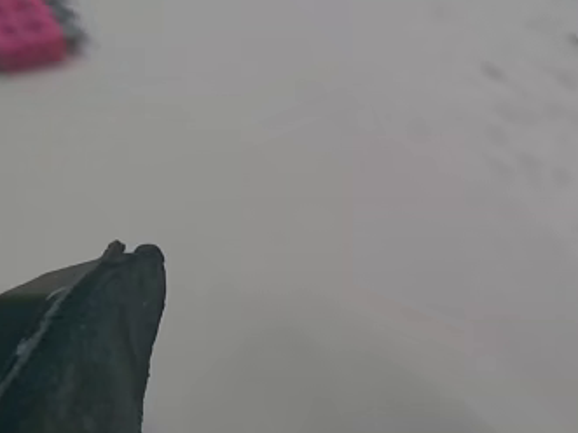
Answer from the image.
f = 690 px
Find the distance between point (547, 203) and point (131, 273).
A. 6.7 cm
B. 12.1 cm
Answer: B. 12.1 cm
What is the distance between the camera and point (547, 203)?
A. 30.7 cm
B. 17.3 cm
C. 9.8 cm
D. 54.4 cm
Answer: B. 17.3 cm
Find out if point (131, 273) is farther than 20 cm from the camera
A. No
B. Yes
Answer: A. No
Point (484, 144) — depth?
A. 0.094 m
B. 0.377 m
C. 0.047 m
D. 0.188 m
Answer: D. 0.188 m
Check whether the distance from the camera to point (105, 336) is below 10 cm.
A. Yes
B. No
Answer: A. Yes
